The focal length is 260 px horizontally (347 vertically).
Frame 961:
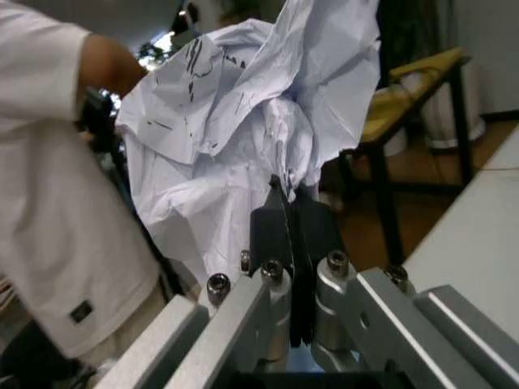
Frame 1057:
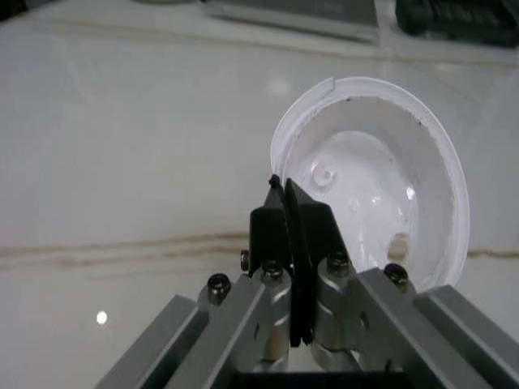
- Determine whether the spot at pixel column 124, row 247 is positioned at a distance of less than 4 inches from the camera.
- Nope.
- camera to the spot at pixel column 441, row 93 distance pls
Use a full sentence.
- Measured from the camera, the spot at pixel column 441, row 93 is 13.7 inches away.
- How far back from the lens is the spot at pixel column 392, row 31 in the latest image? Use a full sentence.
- The distance between the lens and the spot at pixel column 392, row 31 in the latest image is 18.8 inches.
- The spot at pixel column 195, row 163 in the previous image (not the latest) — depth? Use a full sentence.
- The depth of the spot at pixel column 195, row 163 in the previous image (not the latest) is 7.3 inches.
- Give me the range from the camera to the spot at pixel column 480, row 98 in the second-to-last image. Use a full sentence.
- Along the camera's viewing axis, the spot at pixel column 480, row 98 in the second-to-last image is 84.7 inches out.
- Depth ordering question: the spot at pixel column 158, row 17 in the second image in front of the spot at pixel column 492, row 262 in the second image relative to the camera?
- Nope.
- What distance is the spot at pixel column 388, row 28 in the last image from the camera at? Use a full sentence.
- Seen from the camera, the spot at pixel column 388, row 28 in the last image lies at a depth of 19.1 inches.
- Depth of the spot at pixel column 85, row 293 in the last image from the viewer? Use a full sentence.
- The depth of the spot at pixel column 85, row 293 in the last image is 6.8 inches.
